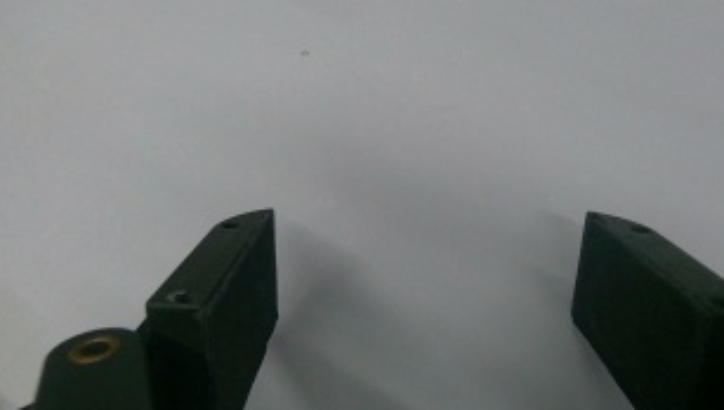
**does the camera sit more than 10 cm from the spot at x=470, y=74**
Yes

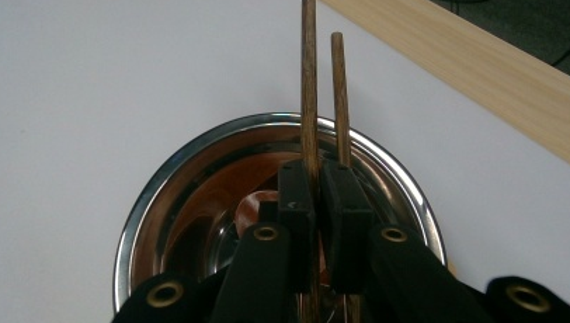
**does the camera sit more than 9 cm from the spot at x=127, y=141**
Yes

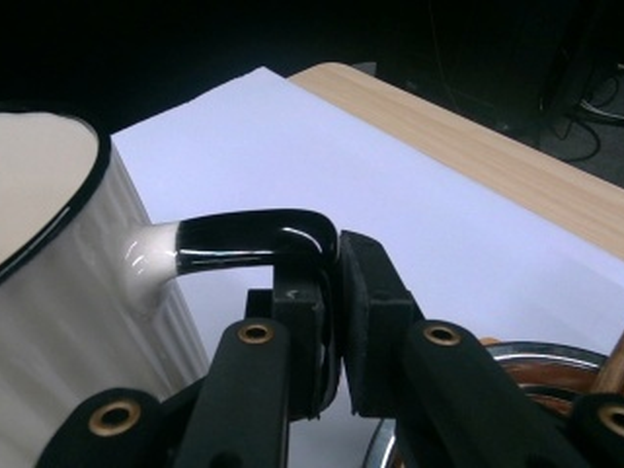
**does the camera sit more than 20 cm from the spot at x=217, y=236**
No

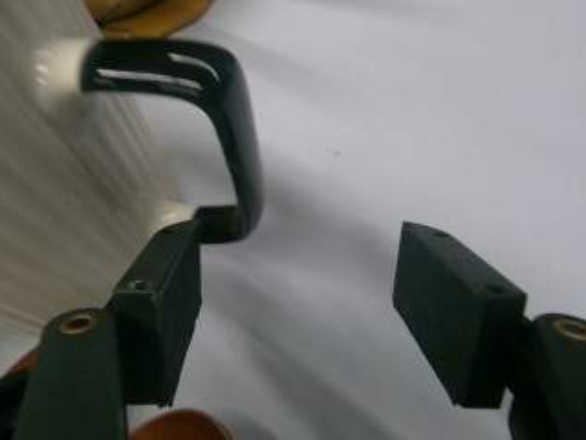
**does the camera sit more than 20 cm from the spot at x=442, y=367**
No

